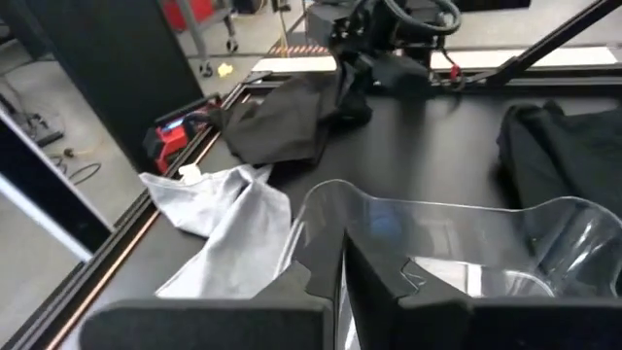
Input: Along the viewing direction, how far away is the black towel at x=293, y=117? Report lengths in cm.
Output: 53.4 centimeters
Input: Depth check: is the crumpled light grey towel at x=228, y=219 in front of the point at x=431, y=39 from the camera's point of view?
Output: Yes
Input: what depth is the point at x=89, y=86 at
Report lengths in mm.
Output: 1377 millimeters
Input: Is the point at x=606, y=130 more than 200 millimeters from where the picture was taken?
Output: Yes
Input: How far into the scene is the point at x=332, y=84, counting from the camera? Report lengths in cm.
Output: 60.0 centimeters
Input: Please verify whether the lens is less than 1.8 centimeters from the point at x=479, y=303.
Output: No
